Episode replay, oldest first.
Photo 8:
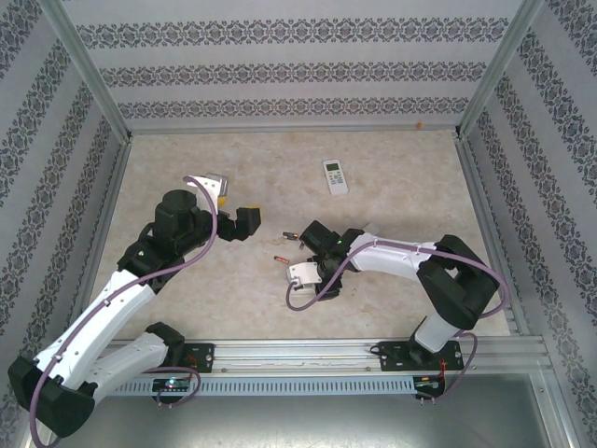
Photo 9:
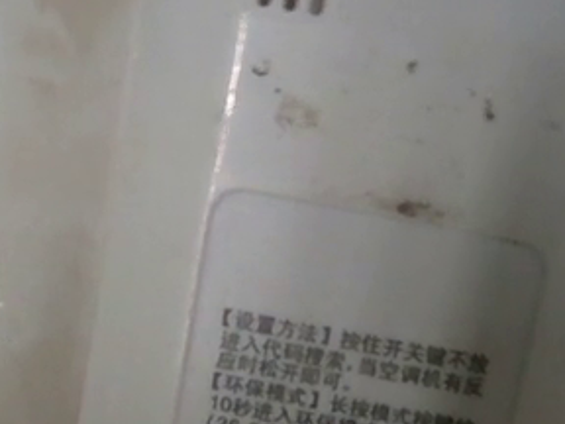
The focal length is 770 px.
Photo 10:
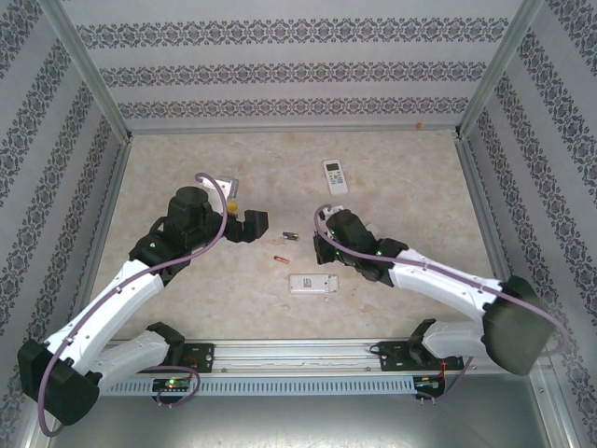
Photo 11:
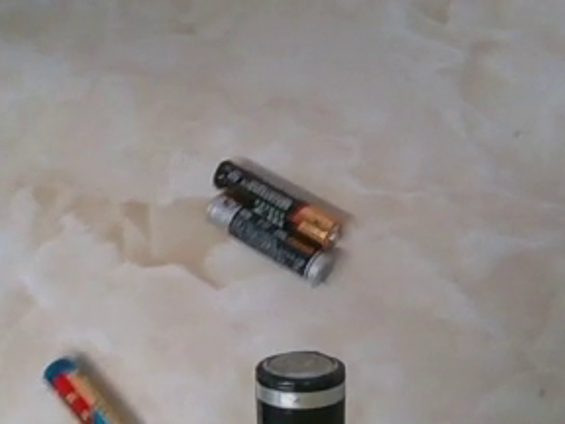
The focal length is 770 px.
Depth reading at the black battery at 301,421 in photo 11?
Approximately 8.0 centimetres.
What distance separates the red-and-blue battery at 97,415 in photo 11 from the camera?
Approximately 22.0 centimetres.
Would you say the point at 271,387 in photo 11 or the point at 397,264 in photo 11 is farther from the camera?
The point at 397,264 in photo 11.
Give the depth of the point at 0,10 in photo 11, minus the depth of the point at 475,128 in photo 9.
22.8 centimetres.
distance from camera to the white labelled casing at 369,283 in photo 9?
Approximately 7.7 centimetres.
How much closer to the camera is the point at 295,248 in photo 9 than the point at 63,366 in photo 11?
15.4 centimetres.
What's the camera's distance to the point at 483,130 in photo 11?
Approximately 23.3 centimetres.
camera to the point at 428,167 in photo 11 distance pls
Approximately 23.3 centimetres.
